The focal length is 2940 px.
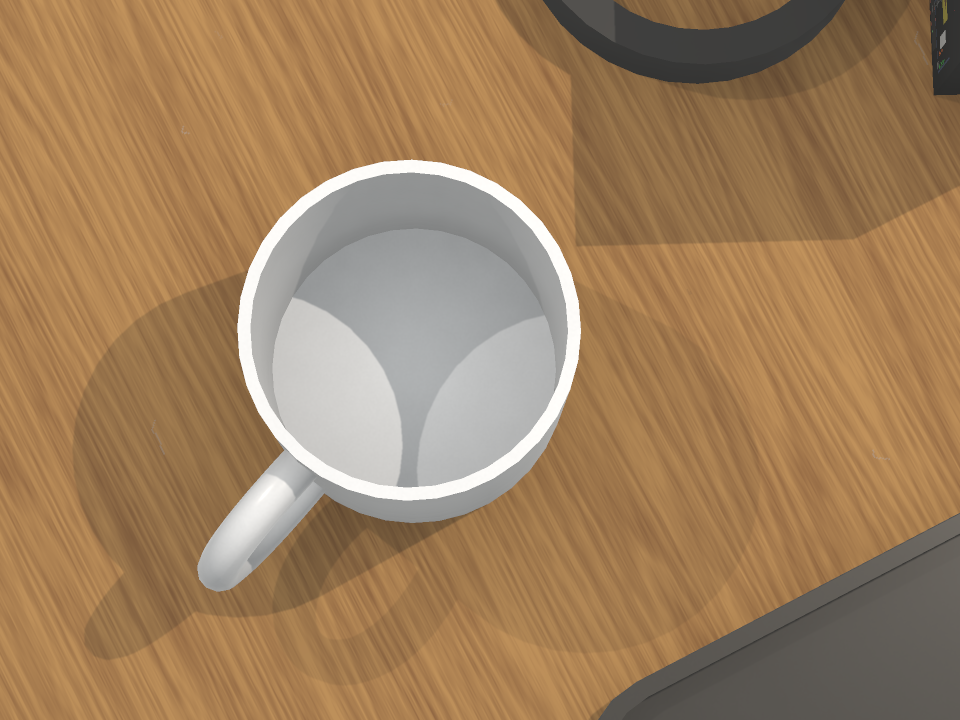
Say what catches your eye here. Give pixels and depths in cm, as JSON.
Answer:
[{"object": "mug", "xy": [398, 353], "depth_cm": 76.2}]

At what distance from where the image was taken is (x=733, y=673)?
2.475 feet

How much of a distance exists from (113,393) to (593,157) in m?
0.14

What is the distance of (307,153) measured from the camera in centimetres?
77.2

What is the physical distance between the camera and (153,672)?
2.481 ft

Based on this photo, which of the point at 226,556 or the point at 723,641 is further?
the point at 723,641

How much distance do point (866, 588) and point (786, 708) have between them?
0.122 ft

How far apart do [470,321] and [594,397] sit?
0.124ft

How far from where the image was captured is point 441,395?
761 mm

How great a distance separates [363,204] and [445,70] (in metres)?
0.07

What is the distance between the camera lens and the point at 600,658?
2.485 feet

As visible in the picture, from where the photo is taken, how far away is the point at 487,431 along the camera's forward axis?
0.76 metres

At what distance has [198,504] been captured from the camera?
761 millimetres

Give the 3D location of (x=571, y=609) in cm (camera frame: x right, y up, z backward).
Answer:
(2.4, -6.4, -75.9)

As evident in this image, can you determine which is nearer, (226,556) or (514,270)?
(226,556)

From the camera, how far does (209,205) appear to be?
77.0cm

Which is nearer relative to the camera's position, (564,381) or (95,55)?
(564,381)

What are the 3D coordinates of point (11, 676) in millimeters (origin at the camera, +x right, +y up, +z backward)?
(-120, -81, -756)
